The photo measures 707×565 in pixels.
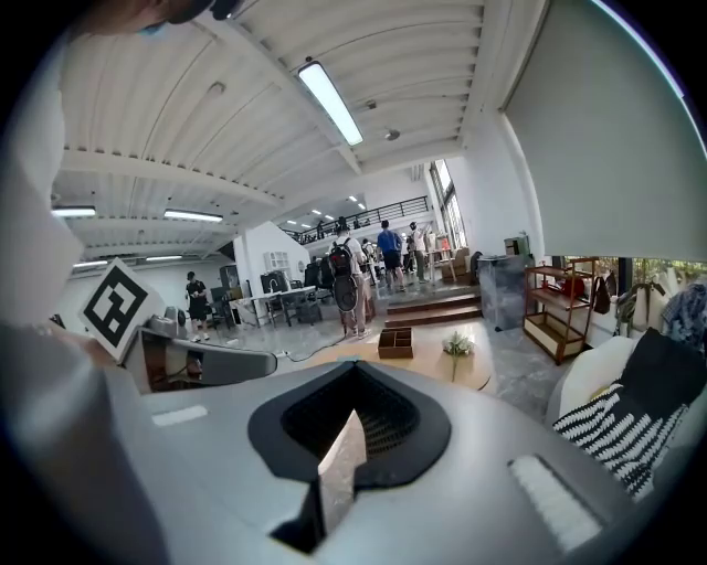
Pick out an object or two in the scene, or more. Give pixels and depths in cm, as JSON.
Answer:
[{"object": "table", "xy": [470, 373], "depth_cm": 56.7}]

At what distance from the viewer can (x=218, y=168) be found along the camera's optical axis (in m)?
1.77

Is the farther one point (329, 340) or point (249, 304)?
point (249, 304)

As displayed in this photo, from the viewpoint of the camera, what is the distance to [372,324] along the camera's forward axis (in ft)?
8.78

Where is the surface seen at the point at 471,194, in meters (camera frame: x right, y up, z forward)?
(2.189, 1.573, 2.555)

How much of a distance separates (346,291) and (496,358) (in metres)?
1.75

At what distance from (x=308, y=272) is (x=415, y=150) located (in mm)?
3675

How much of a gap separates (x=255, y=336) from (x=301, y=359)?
195.0 centimetres

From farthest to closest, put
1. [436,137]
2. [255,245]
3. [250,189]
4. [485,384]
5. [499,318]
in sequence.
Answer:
[255,245] → [250,189] → [436,137] → [499,318] → [485,384]

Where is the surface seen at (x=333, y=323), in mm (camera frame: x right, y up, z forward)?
(-432, -912, 3219)

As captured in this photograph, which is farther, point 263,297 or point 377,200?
point 377,200

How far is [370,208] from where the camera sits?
4985mm

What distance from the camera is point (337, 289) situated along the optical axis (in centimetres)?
213.9

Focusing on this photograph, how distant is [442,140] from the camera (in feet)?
7.14

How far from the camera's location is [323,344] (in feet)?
7.54

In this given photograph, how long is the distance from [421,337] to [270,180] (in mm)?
3489

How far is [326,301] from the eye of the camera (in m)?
4.01

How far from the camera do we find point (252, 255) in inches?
164.08
